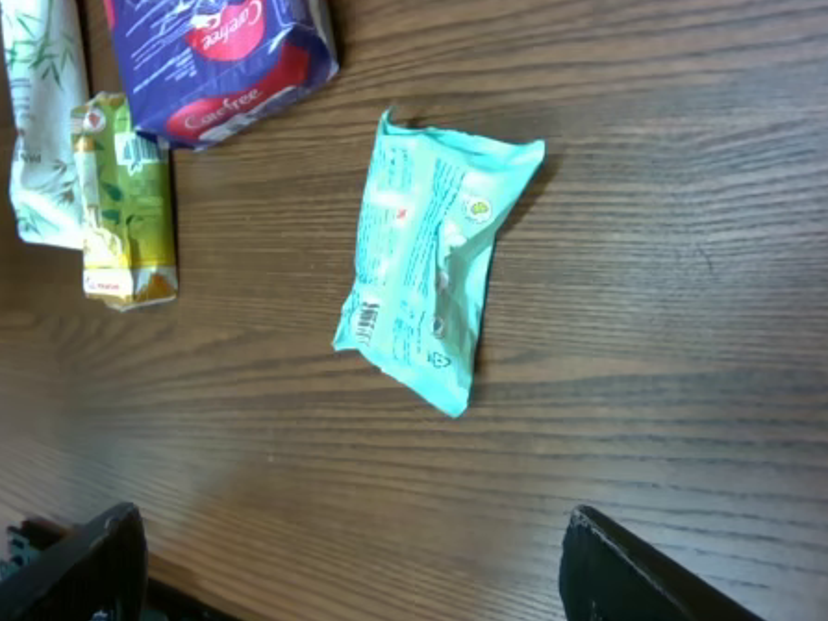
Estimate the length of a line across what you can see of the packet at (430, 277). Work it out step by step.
Physical span ≈ 11.9 cm
Edges: (407, 385), (463, 134)
Apparent span = sqrt((463 - 407)^2 + (385 - 134)^2) = 257 px
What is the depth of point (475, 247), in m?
0.268
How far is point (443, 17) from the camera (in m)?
0.281
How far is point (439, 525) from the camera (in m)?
0.314
